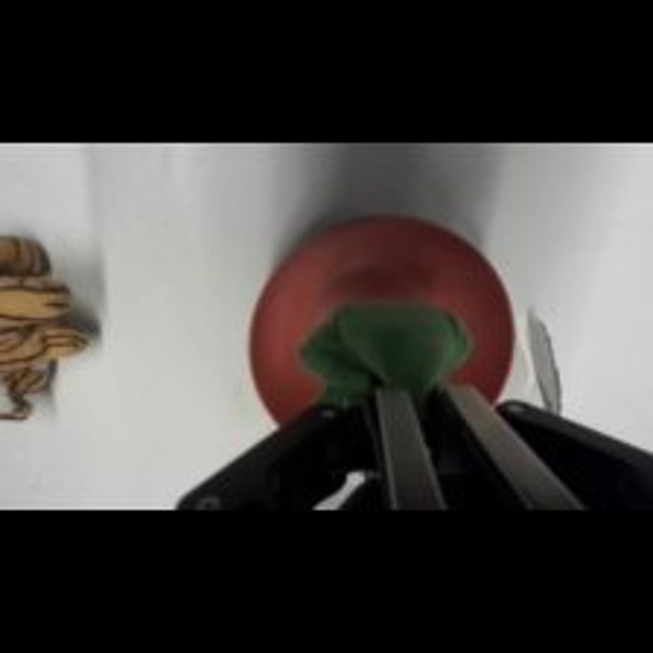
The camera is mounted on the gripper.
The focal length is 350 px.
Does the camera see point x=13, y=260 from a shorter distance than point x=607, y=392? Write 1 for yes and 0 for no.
1
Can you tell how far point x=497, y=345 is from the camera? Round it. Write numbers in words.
twenty-five centimetres
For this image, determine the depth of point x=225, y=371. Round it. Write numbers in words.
thirty centimetres
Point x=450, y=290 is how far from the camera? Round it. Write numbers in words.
twenty-seven centimetres
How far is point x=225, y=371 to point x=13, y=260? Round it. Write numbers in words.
seventeen centimetres
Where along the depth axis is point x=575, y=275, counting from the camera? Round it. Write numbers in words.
twenty-eight centimetres
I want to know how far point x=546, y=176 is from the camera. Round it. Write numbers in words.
twenty-six centimetres
